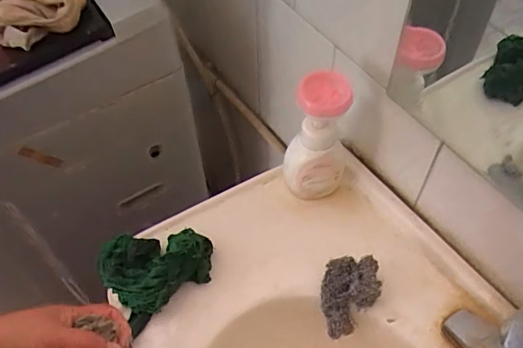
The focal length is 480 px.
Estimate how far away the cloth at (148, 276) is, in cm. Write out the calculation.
Opposite edges: (119, 303), (207, 237)
True span ≈ 14.0 cm
Span in the image = sqrt((207 - 119)^2 + (303 - 237)^2) = 110 px
Distance = focal length * true span / span in the image = 480 * 14.0 / 110 = 61.1 cm
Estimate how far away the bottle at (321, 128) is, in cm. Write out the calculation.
Opposite edges: (325, 69), (309, 200)
True span ≈ 17.3 cm
Span in the image = sqrt((325 - 309)^2 + (200 - 69)^2) = 132 px
Distance = focal length * true span / span in the image = 480 * 17.3 / 132 = 62.9 cm
